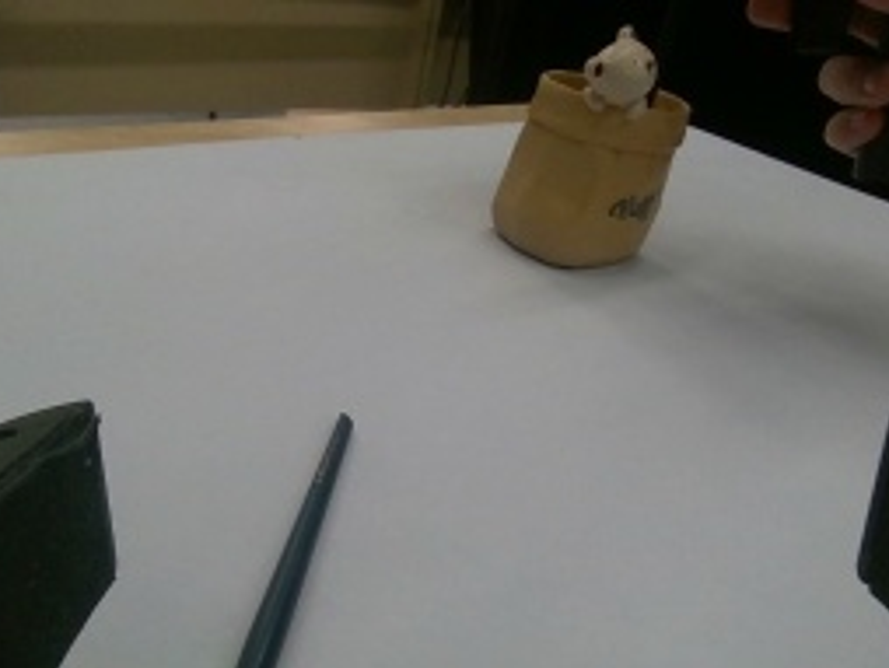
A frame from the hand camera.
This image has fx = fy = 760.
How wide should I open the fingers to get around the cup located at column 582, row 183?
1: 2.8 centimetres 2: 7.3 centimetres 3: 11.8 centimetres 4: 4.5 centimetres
2
